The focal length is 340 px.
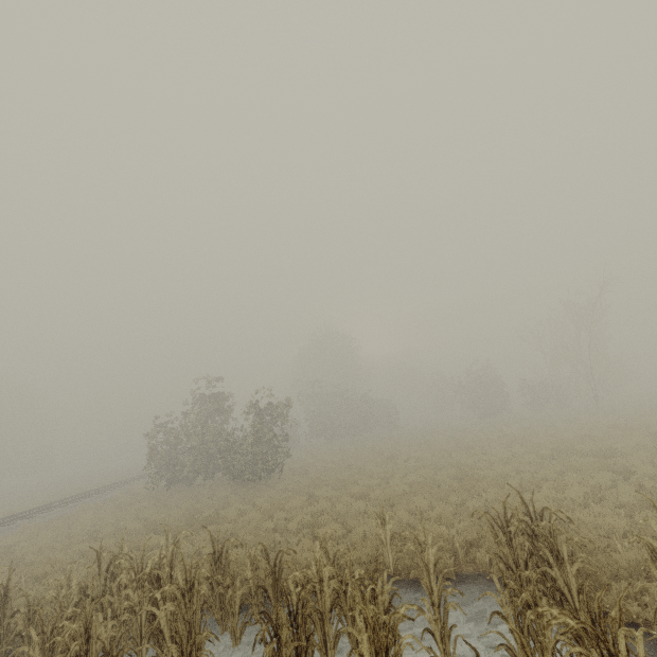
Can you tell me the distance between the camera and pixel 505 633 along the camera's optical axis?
547 centimetres

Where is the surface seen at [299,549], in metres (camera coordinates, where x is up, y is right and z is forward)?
(-5.56, -0.72, 8.45)

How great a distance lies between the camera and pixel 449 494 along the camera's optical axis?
12.2 metres

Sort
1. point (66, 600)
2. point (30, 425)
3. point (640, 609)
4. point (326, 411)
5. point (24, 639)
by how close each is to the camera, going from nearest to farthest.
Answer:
point (640, 609) < point (24, 639) < point (66, 600) < point (326, 411) < point (30, 425)

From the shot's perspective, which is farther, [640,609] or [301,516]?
[301,516]

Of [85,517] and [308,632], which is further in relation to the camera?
[85,517]

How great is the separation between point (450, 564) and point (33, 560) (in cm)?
1404

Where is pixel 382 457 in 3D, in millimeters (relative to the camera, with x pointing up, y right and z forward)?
(-8444, 3479, 21928)

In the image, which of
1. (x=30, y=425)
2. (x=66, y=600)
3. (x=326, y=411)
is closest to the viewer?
(x=66, y=600)

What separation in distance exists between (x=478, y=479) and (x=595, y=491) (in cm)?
366

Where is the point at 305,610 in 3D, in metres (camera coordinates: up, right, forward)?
(-4.10, -0.33, 4.88)

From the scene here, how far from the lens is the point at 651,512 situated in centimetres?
745

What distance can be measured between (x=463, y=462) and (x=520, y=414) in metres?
24.3

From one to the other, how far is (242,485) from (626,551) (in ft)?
59.6

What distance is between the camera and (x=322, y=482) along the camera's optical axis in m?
17.6

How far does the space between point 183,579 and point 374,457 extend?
18.3 metres

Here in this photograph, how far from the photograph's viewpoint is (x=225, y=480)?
71.7 ft

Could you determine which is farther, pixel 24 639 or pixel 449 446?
pixel 449 446

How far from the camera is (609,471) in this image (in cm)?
1132

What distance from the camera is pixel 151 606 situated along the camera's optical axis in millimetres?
5566
